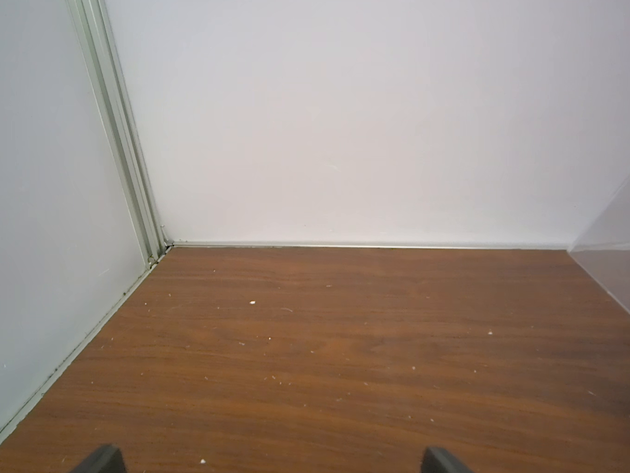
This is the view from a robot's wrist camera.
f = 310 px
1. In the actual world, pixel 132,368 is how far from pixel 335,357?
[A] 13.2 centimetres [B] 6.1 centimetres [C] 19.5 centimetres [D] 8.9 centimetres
[C]
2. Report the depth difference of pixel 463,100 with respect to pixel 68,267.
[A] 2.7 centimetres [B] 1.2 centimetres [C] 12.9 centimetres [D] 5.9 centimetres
[C]
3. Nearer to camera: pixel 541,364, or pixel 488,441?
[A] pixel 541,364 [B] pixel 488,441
[B]
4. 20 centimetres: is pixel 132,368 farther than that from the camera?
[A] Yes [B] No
[A]
